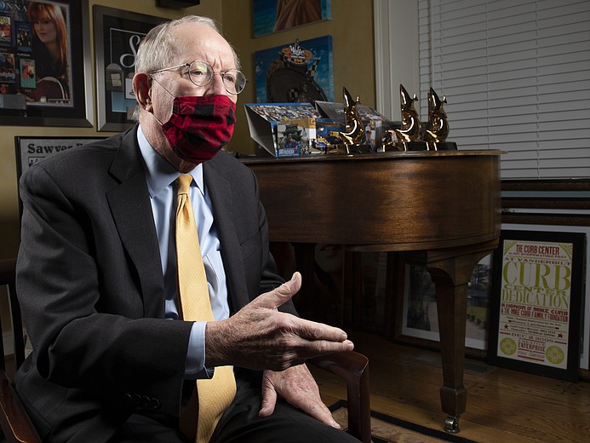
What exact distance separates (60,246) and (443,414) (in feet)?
6.06

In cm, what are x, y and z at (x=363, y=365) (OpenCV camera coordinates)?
(14, 29, 124)

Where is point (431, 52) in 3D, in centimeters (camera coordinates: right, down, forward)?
(79, -99, 365)

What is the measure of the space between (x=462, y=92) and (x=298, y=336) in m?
2.86

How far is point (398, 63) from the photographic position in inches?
142

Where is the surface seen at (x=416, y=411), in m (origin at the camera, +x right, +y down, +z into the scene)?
(0.50, 0.78, 2.57)

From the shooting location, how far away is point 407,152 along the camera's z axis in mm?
2064

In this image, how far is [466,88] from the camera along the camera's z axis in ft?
11.6

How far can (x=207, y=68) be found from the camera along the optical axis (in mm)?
1396

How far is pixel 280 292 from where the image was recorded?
1.05 meters

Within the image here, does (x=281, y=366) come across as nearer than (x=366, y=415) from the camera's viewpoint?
Yes

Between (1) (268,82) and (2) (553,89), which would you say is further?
(1) (268,82)

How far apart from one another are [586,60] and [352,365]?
8.19 feet

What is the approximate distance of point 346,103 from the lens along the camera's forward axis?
2.45 m

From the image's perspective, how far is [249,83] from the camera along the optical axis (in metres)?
4.25

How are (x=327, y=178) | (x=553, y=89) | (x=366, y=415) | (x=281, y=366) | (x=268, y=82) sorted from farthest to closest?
(x=268, y=82) > (x=553, y=89) > (x=327, y=178) > (x=366, y=415) > (x=281, y=366)

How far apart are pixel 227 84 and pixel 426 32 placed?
8.32 ft

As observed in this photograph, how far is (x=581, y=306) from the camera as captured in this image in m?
2.84

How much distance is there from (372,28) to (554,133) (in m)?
1.17

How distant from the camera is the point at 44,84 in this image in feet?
11.4

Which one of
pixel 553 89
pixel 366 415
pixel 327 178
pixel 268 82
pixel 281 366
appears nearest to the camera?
pixel 281 366

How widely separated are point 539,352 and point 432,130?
1267mm
